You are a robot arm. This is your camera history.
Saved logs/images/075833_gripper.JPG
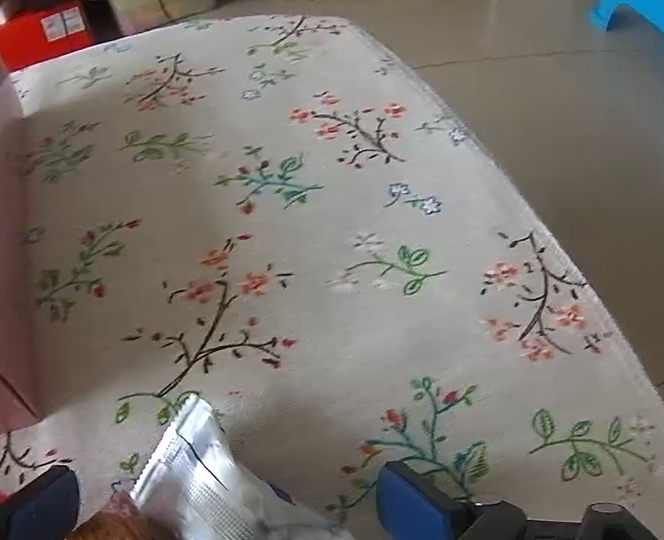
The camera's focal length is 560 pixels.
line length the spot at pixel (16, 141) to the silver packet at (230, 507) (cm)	21.6
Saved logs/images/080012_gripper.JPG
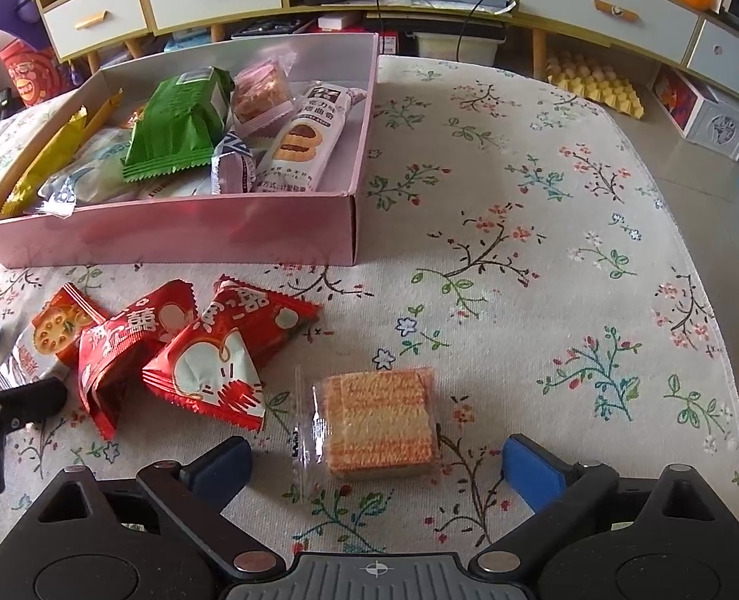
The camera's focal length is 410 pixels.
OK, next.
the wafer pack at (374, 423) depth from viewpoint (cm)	13.4
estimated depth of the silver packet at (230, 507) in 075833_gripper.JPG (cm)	11.3
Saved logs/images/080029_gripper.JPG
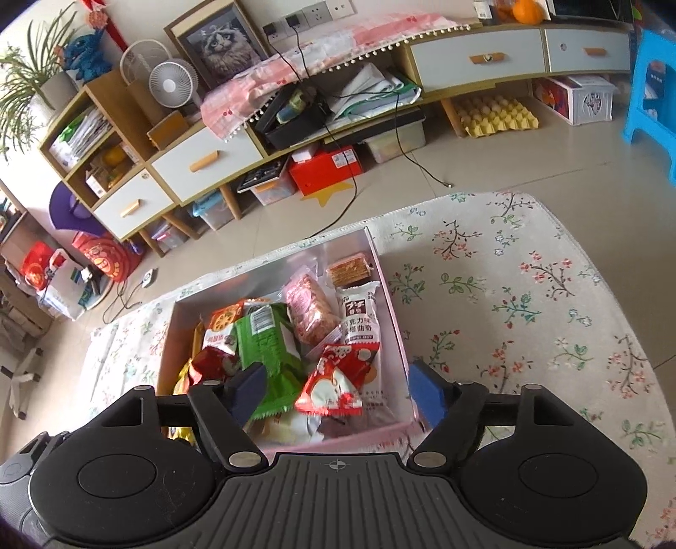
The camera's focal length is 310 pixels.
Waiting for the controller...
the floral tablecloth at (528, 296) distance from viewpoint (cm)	24.3
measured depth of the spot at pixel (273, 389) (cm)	23.1
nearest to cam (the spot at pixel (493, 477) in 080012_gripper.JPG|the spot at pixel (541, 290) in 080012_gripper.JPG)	spot at pixel (493, 477) in 080012_gripper.JPG
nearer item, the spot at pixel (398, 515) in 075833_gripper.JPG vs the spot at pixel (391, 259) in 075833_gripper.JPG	spot at pixel (398, 515) in 075833_gripper.JPG
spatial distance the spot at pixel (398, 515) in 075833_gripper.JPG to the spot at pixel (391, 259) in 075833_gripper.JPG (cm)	10.7
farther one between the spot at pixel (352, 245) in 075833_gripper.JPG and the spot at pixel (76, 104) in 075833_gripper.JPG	spot at pixel (76, 104) in 075833_gripper.JPG
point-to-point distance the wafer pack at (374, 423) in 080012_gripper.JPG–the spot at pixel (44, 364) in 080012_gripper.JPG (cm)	16.4
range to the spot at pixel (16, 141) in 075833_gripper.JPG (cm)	23.8
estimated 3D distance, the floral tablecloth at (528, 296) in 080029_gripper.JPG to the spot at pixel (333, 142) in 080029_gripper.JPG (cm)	84.4
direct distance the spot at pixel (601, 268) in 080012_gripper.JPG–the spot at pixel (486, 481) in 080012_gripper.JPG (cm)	12.8
